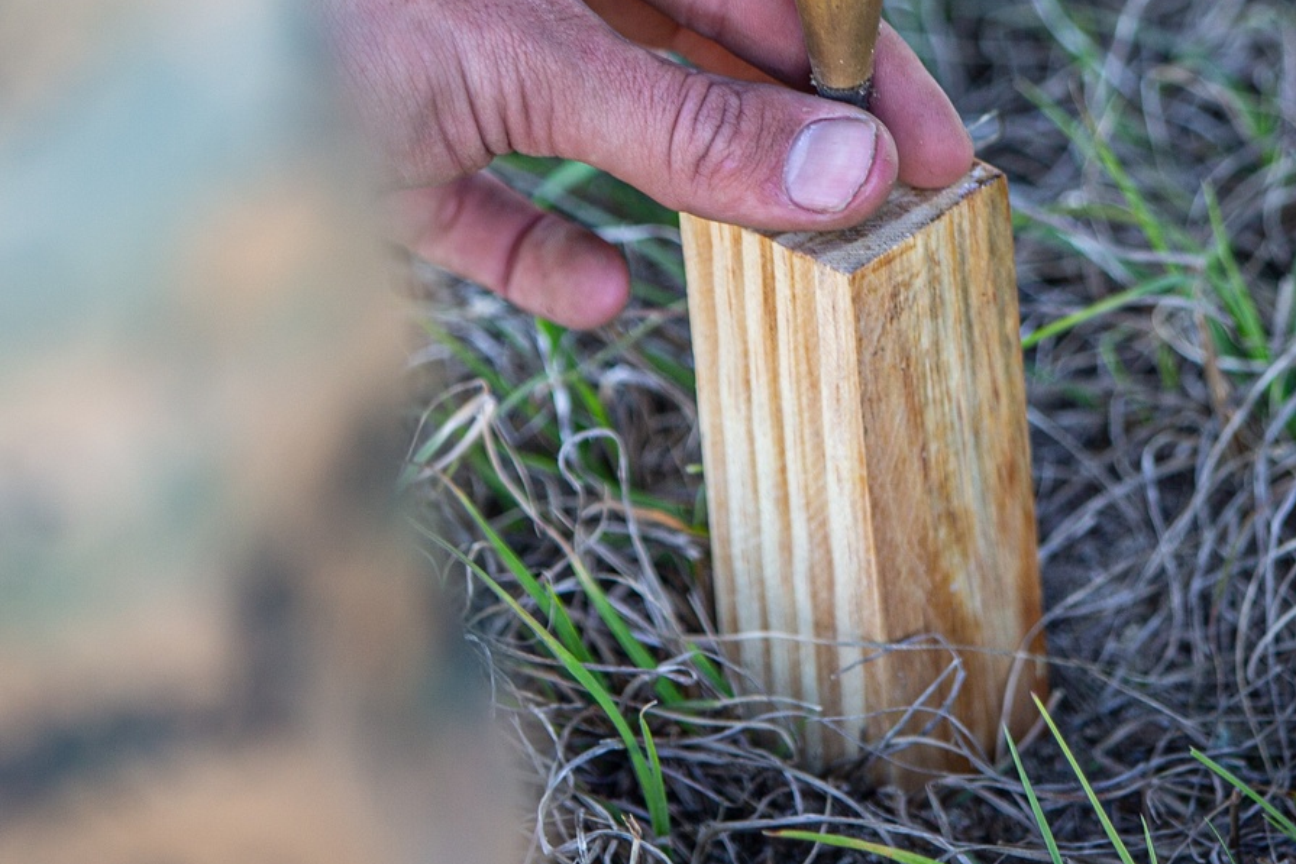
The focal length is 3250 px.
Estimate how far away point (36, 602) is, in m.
0.43
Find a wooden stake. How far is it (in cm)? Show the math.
Position in the image: (873, 476)
Endpoints: (847, 233), (908, 785)
Size in the image = sqrt((908 - 847)^2 + (785 - 233)^2) = 555 px
Physical size ≈ 11.5 cm
Distance from the camera = focal length * physical size / size in the image = 3250 * 11.5 / 555 = 67.3 cm
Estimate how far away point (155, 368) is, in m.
0.42
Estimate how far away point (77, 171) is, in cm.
41.8
